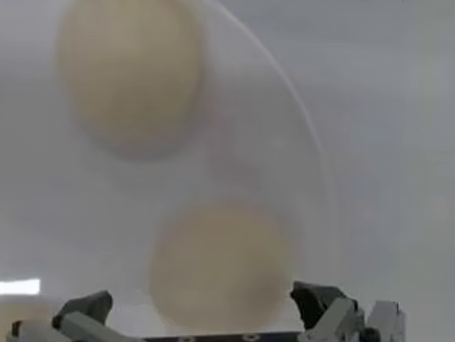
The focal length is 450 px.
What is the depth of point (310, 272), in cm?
27.9
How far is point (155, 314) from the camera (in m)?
0.26
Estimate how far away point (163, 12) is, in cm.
25.9
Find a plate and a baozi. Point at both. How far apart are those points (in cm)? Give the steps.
Plate: pixel (15, 208), depth ≈ 25.0 cm
Baozi: pixel (224, 264), depth ≈ 27.1 cm
Offset in the image plane ≈ 12.4 cm
Depth offset = 27.1 - 25.0 = 2.1 cm
Total distance = √(offset in the image plane² + depth offset²) = √(12.4² + 2.1²) = 12.6 cm
